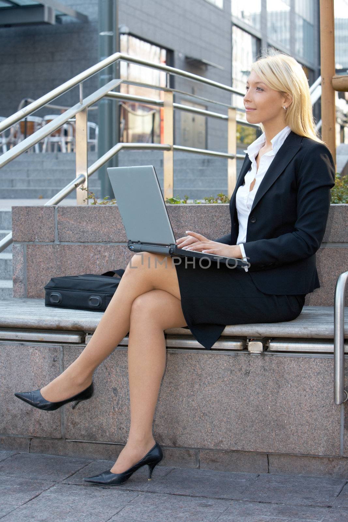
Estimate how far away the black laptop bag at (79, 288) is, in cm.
657.4
